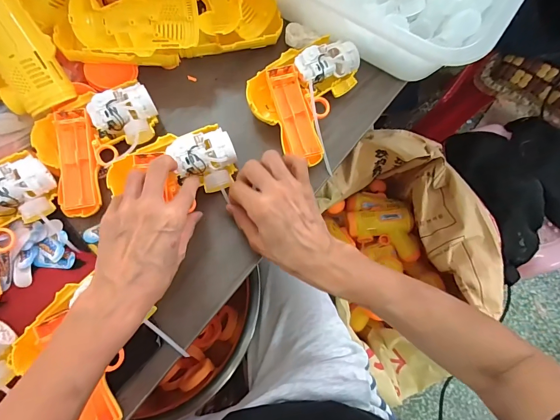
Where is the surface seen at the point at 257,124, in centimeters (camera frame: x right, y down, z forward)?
(-2.7, -10.4, 41.0)

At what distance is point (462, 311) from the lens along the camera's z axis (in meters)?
0.32

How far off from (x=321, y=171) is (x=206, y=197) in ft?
0.45

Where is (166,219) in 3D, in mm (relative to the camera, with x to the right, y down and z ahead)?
(-96, 8, 281)

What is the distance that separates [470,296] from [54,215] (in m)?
0.61

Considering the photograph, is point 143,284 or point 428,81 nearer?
point 143,284

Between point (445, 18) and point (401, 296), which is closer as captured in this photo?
point (401, 296)

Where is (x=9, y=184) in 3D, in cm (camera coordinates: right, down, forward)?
(-27.4, -2.6, 32.9)

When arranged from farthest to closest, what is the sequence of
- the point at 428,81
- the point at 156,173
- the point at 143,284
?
1. the point at 428,81
2. the point at 156,173
3. the point at 143,284

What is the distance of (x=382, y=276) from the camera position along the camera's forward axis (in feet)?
1.03

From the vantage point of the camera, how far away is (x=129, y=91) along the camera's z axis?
0.37 meters

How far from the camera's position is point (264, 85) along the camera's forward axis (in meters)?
0.41

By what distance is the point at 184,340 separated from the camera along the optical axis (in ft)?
1.08

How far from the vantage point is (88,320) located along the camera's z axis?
24.4 cm

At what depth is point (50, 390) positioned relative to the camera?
0.22 meters

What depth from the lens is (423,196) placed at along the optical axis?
64.4 cm

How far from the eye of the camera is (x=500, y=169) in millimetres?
639

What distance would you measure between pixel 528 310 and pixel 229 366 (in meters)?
0.97

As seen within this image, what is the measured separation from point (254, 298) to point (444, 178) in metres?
0.41

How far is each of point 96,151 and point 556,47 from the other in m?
0.89

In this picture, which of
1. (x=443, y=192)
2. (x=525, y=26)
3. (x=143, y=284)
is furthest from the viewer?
(x=525, y=26)

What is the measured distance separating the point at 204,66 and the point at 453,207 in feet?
1.57

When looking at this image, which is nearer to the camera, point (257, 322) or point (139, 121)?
point (139, 121)
